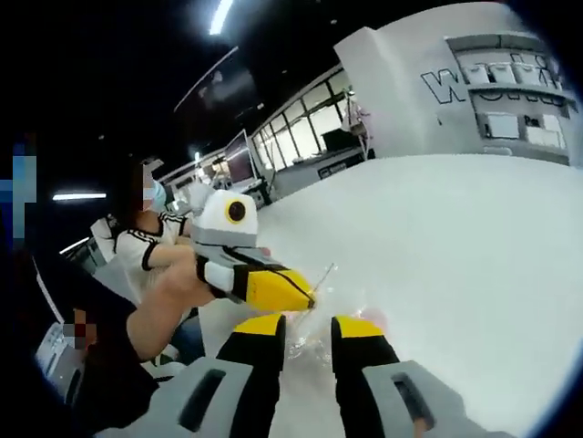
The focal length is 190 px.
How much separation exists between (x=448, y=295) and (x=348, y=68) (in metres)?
3.15

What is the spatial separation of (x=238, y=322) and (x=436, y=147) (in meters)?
2.66

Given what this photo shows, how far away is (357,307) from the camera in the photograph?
0.21 m

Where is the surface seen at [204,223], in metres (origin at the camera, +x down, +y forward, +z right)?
(-0.005, 0.194, -0.109)

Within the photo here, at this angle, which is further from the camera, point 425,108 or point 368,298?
point 425,108

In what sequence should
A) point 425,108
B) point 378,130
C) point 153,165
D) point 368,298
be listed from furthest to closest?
point 153,165 > point 378,130 > point 425,108 > point 368,298

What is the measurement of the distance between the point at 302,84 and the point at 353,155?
7.466 feet

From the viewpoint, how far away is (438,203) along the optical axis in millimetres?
364

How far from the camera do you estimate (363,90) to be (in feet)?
7.10

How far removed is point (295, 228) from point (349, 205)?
0.559 feet

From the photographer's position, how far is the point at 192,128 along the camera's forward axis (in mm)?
816

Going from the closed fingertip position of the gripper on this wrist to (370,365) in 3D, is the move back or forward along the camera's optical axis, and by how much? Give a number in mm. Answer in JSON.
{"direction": "back", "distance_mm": 73}

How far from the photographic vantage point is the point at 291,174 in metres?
2.84

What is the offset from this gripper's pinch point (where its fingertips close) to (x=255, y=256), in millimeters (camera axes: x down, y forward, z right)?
(-23, 78, -63)

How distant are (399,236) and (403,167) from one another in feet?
2.09

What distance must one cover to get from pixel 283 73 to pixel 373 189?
3620 millimetres

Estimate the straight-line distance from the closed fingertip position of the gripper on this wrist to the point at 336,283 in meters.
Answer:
0.15

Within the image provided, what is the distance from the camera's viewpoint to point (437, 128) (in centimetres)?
170.0

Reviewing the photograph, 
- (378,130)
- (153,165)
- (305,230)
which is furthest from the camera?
(153,165)

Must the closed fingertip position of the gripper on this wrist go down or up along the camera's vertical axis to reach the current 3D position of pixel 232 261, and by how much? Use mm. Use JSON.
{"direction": "up", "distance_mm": 24}

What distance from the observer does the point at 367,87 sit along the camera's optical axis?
207.6cm

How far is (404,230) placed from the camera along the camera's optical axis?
32.8 centimetres

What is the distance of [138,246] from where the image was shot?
44.7 cm

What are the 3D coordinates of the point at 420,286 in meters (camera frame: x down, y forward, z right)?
(0.073, 0.198, 0.145)

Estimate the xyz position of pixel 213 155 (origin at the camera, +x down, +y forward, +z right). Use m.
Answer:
(-2.180, 5.083, -2.699)

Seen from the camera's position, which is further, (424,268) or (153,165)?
(153,165)

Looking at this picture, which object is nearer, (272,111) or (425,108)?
(425,108)
